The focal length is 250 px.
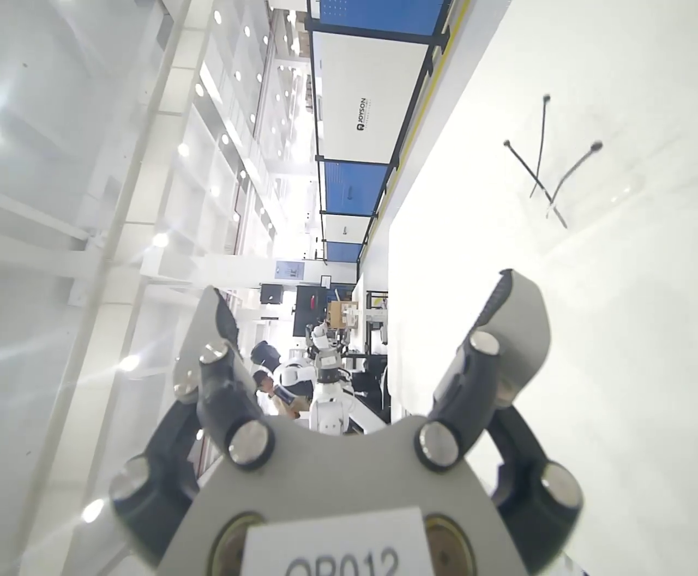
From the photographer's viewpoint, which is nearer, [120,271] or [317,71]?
[317,71]

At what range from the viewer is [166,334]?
12.016 ft

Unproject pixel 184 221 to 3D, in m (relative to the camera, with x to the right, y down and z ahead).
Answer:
(-2.859, -0.772, 3.854)

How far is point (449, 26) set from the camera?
163.4 cm

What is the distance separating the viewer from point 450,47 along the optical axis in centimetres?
170.4

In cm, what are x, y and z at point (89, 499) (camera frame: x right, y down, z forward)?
(-299.4, 250.6, 258.4)

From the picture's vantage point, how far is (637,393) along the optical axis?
0.156 metres

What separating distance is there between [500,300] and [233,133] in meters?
5.331

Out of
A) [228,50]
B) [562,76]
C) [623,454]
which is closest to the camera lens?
[623,454]

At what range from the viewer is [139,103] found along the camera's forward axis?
3.108 m

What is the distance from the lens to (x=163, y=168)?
324.9 cm

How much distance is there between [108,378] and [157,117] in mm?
3324

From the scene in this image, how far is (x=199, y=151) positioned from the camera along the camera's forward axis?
392.1cm

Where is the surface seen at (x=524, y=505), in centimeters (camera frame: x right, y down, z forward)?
(4.3, 6.2, 6.4)

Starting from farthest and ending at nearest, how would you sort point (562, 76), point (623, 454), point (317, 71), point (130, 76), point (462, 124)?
1. point (130, 76)
2. point (317, 71)
3. point (462, 124)
4. point (562, 76)
5. point (623, 454)

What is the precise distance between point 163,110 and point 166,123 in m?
0.154

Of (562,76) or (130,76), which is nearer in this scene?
(562,76)

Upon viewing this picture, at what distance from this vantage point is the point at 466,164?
0.401 meters

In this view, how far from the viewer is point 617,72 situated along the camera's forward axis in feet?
0.588

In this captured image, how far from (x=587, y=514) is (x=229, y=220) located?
5487mm

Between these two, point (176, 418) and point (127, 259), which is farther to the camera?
point (127, 259)

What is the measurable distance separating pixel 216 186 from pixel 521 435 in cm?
519.0

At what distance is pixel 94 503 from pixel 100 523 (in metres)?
0.318
